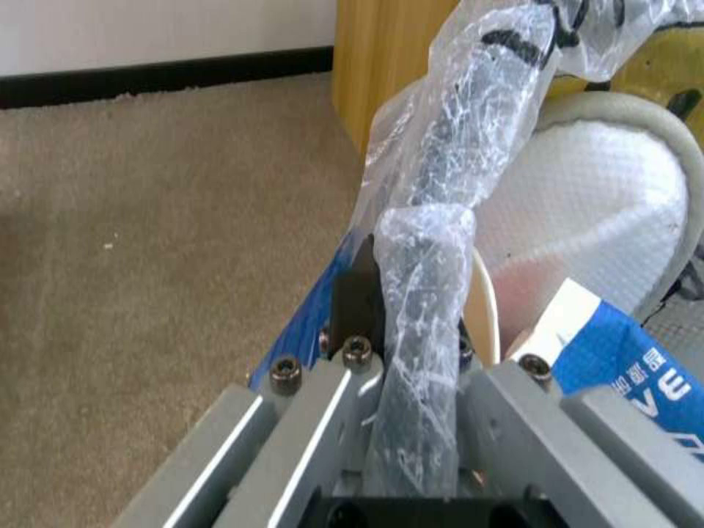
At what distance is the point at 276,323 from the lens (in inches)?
20.78

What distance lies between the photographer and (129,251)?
572 mm

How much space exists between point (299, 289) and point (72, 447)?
0.318m

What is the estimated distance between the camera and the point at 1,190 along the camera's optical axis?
619mm

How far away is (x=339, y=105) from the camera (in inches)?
32.28

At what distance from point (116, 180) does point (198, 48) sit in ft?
1.014

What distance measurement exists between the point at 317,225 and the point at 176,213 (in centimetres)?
25.0

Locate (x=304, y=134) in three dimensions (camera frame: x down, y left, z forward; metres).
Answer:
(-0.225, 0.103, 0.797)

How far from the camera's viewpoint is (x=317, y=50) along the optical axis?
2.981 feet

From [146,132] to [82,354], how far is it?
411 mm

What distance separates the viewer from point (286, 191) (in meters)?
0.687

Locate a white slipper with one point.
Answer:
(587,213)

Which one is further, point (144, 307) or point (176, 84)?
point (176, 84)

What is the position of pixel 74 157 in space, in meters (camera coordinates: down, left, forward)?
(-0.162, 0.535, 0.680)

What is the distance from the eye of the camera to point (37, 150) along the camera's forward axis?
2.243 feet

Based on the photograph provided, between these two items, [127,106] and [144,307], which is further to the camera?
[127,106]

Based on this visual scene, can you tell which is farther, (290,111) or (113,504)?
(290,111)

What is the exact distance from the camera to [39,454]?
0.407 m
